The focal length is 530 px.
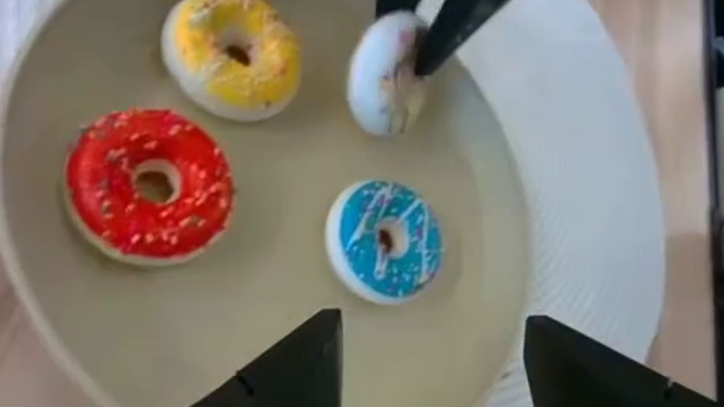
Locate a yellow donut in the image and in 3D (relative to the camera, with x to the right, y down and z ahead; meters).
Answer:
(232, 53), at (-0.047, -0.055, 0.201)

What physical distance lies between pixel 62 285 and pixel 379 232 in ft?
0.357

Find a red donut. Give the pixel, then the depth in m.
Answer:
(147, 185), 0.166 m

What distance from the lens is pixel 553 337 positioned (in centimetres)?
9.1

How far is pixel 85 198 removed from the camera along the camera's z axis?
0.500 feet

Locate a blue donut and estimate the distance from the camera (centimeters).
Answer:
[388,239], 20.8 centimeters

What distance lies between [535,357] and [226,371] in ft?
0.355

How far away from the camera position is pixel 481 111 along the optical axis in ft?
0.833

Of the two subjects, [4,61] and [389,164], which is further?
[389,164]

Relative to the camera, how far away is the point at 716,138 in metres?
0.450

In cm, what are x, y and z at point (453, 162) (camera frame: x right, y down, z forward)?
(4.4, -1.9, 25.4)

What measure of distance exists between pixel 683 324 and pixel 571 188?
129 millimetres

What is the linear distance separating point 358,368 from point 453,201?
0.093m

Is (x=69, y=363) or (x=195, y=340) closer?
(x=69, y=363)

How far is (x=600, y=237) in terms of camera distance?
1.017 feet

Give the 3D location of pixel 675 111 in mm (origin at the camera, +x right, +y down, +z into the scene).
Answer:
(255, -74, 419)

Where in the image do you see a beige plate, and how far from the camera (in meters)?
[61,352], 0.132 meters

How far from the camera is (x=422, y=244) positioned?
208mm

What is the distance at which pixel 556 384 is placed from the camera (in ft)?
0.289

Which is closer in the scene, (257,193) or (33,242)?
(33,242)

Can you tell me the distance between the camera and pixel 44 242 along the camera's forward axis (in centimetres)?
14.4
